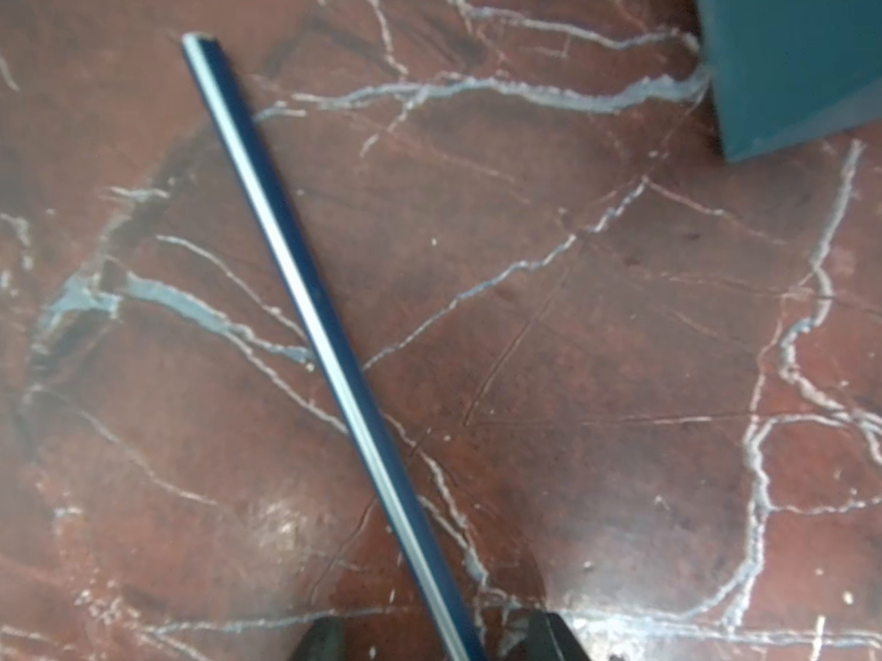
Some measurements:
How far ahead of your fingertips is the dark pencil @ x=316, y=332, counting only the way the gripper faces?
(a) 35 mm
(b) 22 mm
b
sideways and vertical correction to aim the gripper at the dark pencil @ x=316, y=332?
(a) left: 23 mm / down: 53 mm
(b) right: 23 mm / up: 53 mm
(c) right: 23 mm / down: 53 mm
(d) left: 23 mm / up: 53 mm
d
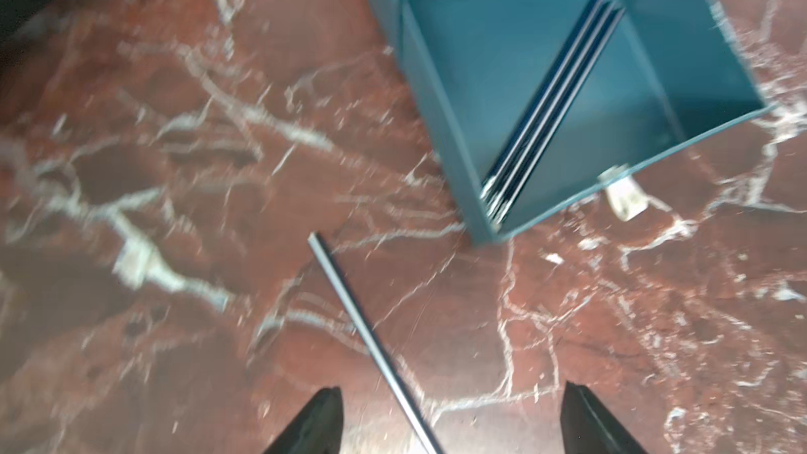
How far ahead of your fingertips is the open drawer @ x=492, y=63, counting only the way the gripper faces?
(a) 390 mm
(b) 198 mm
b
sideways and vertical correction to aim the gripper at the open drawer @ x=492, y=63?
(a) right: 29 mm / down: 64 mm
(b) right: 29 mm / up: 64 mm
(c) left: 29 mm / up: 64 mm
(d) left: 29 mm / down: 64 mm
b
